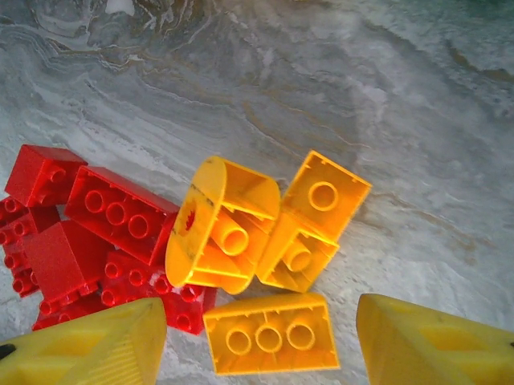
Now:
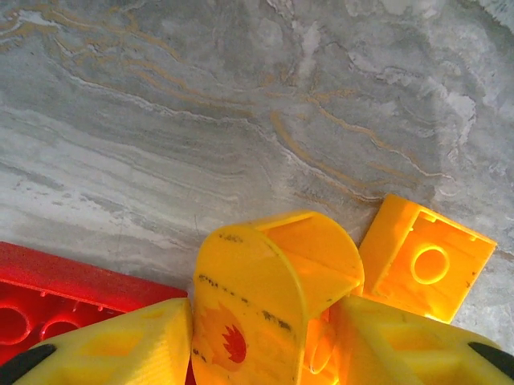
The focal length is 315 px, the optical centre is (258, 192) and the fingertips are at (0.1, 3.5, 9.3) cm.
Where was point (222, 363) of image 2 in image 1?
[181, 233]
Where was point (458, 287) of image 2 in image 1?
[344, 216]
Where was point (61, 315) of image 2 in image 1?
[117, 200]
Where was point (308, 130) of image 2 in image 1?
[265, 111]
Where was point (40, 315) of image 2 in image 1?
[108, 199]
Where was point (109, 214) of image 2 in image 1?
[152, 158]
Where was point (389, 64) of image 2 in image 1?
[318, 69]
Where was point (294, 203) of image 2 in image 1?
[254, 158]
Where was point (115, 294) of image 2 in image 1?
[145, 195]
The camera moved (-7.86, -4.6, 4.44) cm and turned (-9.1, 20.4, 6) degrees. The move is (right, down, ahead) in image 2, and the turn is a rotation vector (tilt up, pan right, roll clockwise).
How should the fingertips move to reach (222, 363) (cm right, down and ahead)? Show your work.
In image 1: (181, 233)
Lens distortion: small
Without the rotation = (181, 233) rotated by (9.1, -20.4, -6) degrees = (49, 201)
Shift in x = 49 − 222 = -173 px
Pixels from centre = 49 − 258 = -209 px
Depth = (focal length × move right − pixels from centre × move ahead) / shift = (315 × (-7.86) − (-209) × 4.44) / (-173) = (-2475.9 − (-927.96)) / (-173) = -1547.94 / (-173) = 8.9 cm
Right of the camera = (x − centre x) × depth / focal length = (222 − 258) × 8.9 / 315 = -1.0 cm
Down from the camera = (y − centre y) × depth / focal length = (363 − 192) × 8.9 / 315 = 4.8 cm
From the fingertips = (right, down, depth) − fingertips = (-1.0, 4.8, 8.9) − (0.1, 3.5, 9.3) = (-1.1, 1.3, -0.4) cm
Between the fingers? maybe
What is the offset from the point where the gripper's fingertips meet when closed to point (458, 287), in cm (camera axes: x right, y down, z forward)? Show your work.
In image 1: (344, 216)
Lens distortion: small
Without the rotation = (344, 216) rotated by (9.1, -20.4, -6) degrees = (229, 162)
Shift in x = 229 − 458 = -229 px
Pixels from centre = 229 − 258 = -29 px
Depth = (focal length × move right − pixels from centre × move ahead) / shift = (315 × (-7.86) − (-29) × 4.44) / (-229) = (-2475.9 − (-128.76)) / (-229) = -2347.14 / (-229) = 10.2 cm
Right of the camera ≈ 6.6 cm
Down from the camera ≈ 3.1 cm
From the fingertips = (right, down, depth) − fingertips = (6.6, 3.1, 10.2) − (0.1, 3.5, 9.3) = (6.5, -0.4, 0.9) cm
Between the fingers? no
